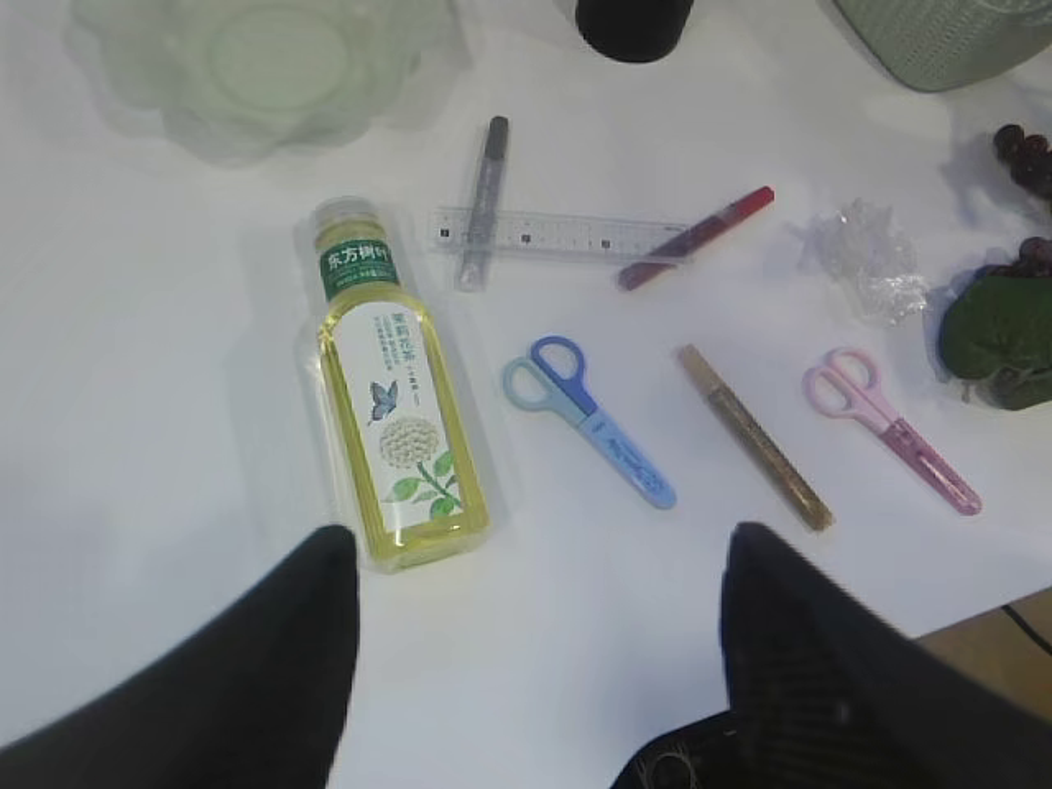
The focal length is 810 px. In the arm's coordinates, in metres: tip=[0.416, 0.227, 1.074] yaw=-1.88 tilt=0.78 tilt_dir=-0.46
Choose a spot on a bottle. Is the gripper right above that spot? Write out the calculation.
Bottle: at (421, 505)
Spot straight below the gripper: (440, 670)
Error right in the picture ≈ -0.015 m
Error up in the picture ≈ 0.069 m
Picture right, in the arm's axes = (cos(yaw), sin(yaw)) = (cos(-1.88), sin(-1.88)) = (-0.304, -0.953)
Picture up, in the arm's axes = (-sin(yaw), cos(yaw)) = (0.953, -0.304)
Move = error right · picture right + error up · picture up = -0.015 · (-0.304, -0.953) + 0.069 · (0.953, -0.304) = (0.070, -0.007) m
Target = tip + move = (0.416, 0.227) + (0.070, -0.007) = (0.486, 0.220) m
Distance to move = √(0.070² + (-0.007)²) = 0.070 m
Lined up (within 0.02 m)? 0.070 ≥ 0.02, so no
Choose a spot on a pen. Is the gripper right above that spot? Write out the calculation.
Pen: at (710, 385)
Spot straight below the gripper: (440, 670)
Error right in the picture ≈ 0.151 m
Error up in the picture ≈ 0.157 m
Picture right, in the arm's axes = (cos(yaw), sin(yaw)) = (cos(-1.88), sin(-1.88)) = (-0.304, -0.953)
Picture up, in the arm's axes = (-sin(yaw), cos(yaw)) = (0.953, -0.304)
Move = error right · picture right + error up · picture up = 0.151 · (-0.304, -0.953) + 0.157 · (0.953, -0.304) = (0.104, -0.192) m
Target = tip + move = (0.416, 0.227) + (0.104, -0.192) = (0.520, 0.035) m
Distance to move = √(0.104² + (-0.192)²) = 0.218 m
Lined up (within 0.02 m)? 0.218 ≥ 0.02, so no
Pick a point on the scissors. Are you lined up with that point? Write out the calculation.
Scissors: at (863, 406)
Spot straight below the gripper: (440, 670)
Error right in the picture ≈ 0.248 m
Error up in the picture ≈ 0.152 m
Picture right, in the arm's axes = (cos(yaw), sin(yaw)) = (cos(-1.88), sin(-1.88)) = (-0.304, -0.953)
Picture up, in the arm's axes = (-sin(yaw), cos(yaw)) = (0.953, -0.304)
Move = error right · picture right + error up · picture up = 0.248 · (-0.304, -0.953) + 0.152 · (0.953, -0.304) = (0.069, -0.283) m
Target = tip + move = (0.416, 0.227) + (0.069, -0.283) = (0.485, -0.056) m
Distance to move = √(0.069² + (-0.283)²) = 0.291 m
Lined up (within 0.02 m)? 0.291 ≥ 0.02, so no
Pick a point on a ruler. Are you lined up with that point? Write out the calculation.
Ruler: at (553, 237)
Spot straight below the gripper: (440, 670)
Error right in the picture ≈ 0.059 m
Error up in the picture ≈ 0.256 m
Picture right, in the arm's axes = (cos(yaw), sin(yaw)) = (cos(-1.88), sin(-1.88)) = (-0.304, -0.953)
Picture up, in the arm's axes = (-sin(yaw), cos(yaw)) = (0.953, -0.304)
Move = error right · picture right + error up · picture up = 0.059 · (-0.304, -0.953) + 0.256 · (0.953, -0.304) = (0.226, -0.134) m
Target = tip + move = (0.416, 0.227) + (0.226, -0.134) = (0.642, 0.093) m
Distance to move = √(0.226² + (-0.134)²) = 0.263 m
Lined up (within 0.02 m)? 0.263 ≥ 0.02, so no
